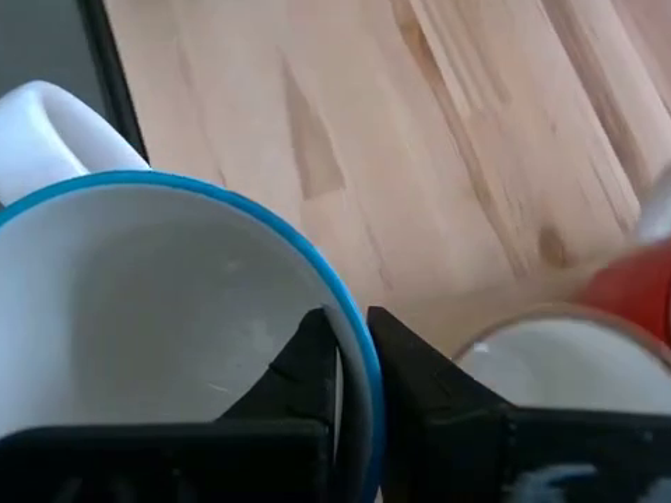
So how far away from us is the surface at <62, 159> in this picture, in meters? 0.102 meters.
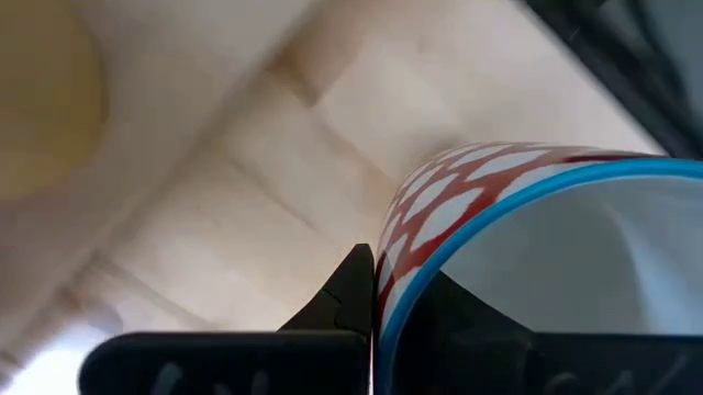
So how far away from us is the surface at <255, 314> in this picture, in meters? 0.187 meters.
